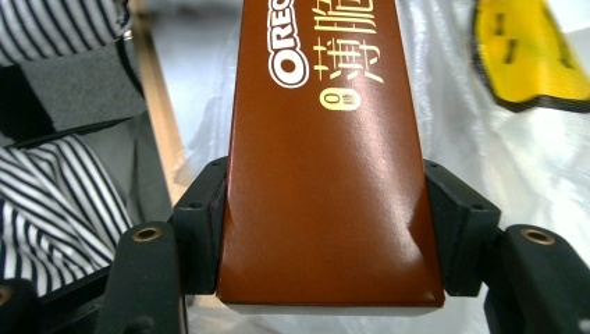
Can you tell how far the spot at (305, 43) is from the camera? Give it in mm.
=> 110 millimeters or so.
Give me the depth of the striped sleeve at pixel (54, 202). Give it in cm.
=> Looks like 31.4 centimeters.
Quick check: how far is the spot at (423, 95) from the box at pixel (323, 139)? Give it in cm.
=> Roughly 21.1 centimeters.
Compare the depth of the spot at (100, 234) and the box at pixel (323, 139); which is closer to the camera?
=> The box at pixel (323, 139) is the nearer one.
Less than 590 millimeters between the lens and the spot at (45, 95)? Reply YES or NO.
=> NO
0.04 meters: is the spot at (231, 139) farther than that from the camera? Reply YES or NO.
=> YES
